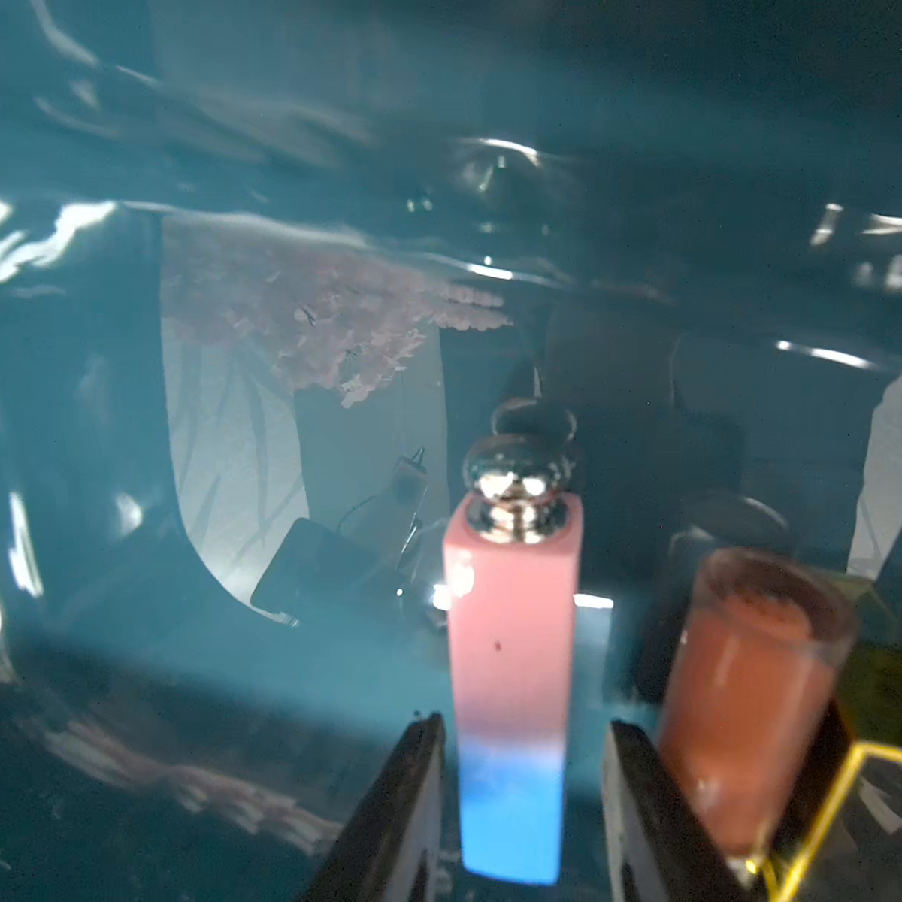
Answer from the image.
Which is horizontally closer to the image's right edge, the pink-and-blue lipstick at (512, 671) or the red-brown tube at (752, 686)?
The red-brown tube

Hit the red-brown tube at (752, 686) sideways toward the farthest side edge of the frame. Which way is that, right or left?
Left

